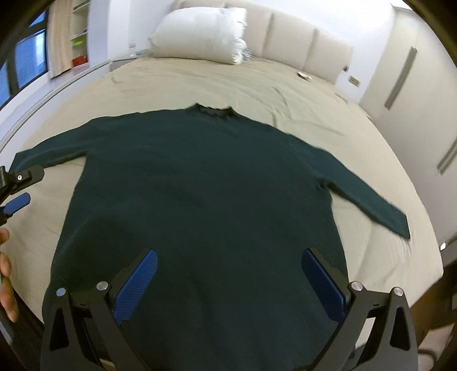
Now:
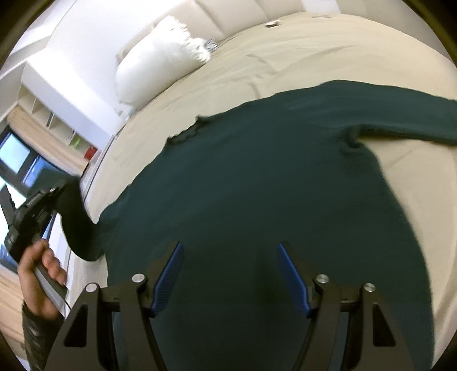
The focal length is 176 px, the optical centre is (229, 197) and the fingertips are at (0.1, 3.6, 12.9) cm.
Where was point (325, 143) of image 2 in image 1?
[306, 178]
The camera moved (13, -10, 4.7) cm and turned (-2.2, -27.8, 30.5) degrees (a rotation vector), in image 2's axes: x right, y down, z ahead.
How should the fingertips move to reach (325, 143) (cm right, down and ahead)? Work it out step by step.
In image 1: (306, 178)
Lens distortion: large, but it mostly cancels out here
With the camera's turn undone = (306, 178) rotated by (2.2, 27.8, -30.5) degrees = (408, 81)
Shift in x = 408 - 325 = 83 px
Pixels from centre = 408 - 229 = 179 px
Depth = (focal length * move right - pixels from centre * move ahead) / shift = (176 * 13 - 179 * 4.7) / 83 = (2288 - 841.3) / 83 = 1446.7 / 83 = 17.4 cm
Right of the camera: about 11.1 cm
Down from the camera: about -6.3 cm
Offset = (right, down, depth) - fingertips = (11.1, -6.3, 17.4) - (0.1, 3.6, 12.9) = (11.0, -9.9, 4.5) cm
Between the fingers? no
